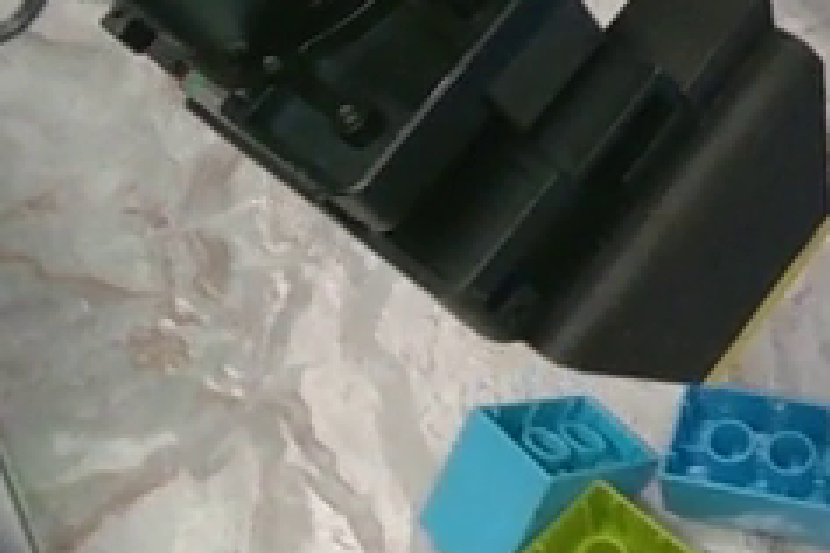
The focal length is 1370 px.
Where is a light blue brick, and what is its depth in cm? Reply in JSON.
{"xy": [523, 463], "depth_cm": 34.6}
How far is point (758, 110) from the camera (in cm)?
19.8
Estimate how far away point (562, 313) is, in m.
0.192
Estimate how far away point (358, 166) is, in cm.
17.6
